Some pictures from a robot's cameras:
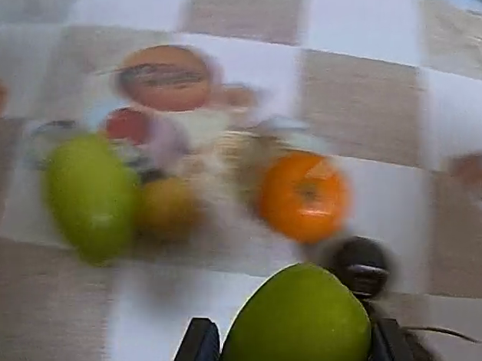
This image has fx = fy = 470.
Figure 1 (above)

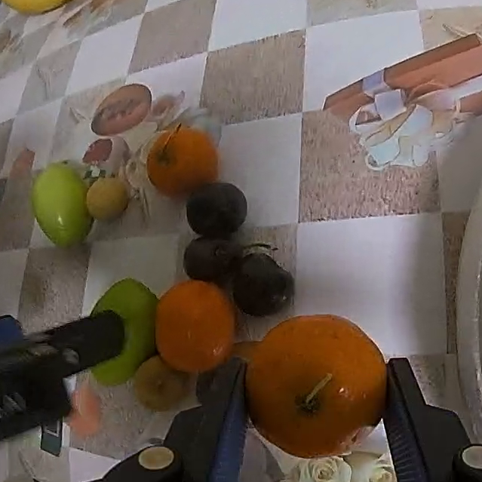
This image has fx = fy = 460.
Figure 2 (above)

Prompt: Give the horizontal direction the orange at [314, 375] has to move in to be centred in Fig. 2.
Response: left

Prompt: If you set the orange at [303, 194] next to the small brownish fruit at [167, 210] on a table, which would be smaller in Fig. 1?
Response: the small brownish fruit

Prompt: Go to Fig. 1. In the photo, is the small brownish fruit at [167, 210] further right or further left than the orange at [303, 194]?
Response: left

